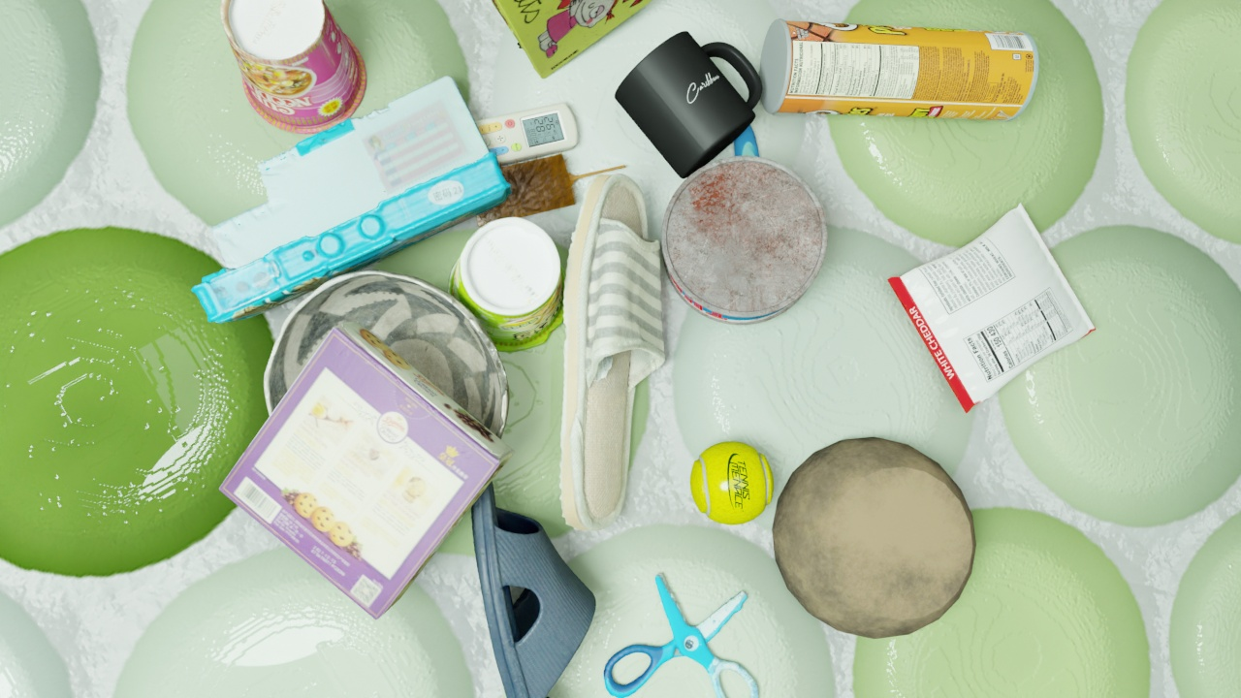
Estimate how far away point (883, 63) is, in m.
0.715
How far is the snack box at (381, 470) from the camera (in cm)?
60.6
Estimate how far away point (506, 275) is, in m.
0.623
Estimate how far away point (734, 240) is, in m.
0.698
